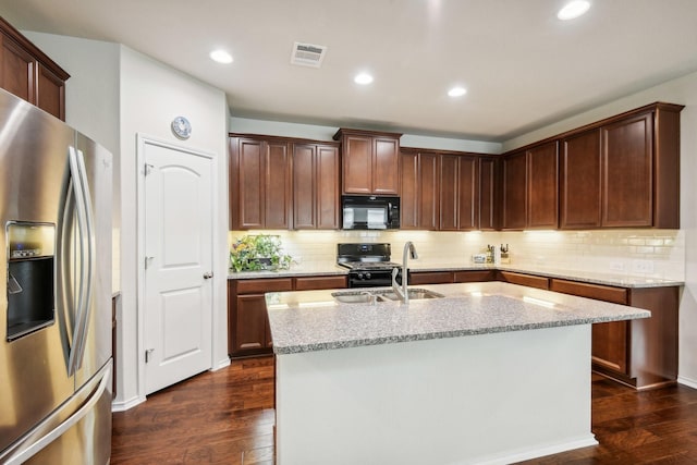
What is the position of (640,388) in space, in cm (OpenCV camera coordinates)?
(242, 129, 277)

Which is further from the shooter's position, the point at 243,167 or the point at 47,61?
the point at 243,167

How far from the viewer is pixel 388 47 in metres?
2.44

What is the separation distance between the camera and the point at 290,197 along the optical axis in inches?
153

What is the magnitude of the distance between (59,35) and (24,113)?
1824 mm

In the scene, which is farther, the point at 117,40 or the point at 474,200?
the point at 474,200

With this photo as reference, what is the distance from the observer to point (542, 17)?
207 centimetres

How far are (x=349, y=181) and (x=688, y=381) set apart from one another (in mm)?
3623

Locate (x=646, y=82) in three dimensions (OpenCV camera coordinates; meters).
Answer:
(2.65, -1.34, 2.97)

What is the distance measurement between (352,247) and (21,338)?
3.40 metres

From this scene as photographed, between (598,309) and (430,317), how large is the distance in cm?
93

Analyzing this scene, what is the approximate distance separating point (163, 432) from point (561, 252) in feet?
14.2

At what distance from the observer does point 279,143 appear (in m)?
3.84

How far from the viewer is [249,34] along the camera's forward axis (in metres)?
2.29

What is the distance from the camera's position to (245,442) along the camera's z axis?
6.75 ft

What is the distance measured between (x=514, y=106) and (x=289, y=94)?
93.7 inches

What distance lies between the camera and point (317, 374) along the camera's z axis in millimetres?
1484

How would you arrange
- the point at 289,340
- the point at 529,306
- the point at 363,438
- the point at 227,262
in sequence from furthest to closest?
the point at 227,262
the point at 529,306
the point at 363,438
the point at 289,340

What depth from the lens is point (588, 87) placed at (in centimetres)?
310

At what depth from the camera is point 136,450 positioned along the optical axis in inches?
77.8

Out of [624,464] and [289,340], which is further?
[624,464]

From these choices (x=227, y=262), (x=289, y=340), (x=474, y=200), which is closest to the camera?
(x=289, y=340)

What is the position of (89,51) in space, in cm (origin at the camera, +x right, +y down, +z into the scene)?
(-185, -129, 239)
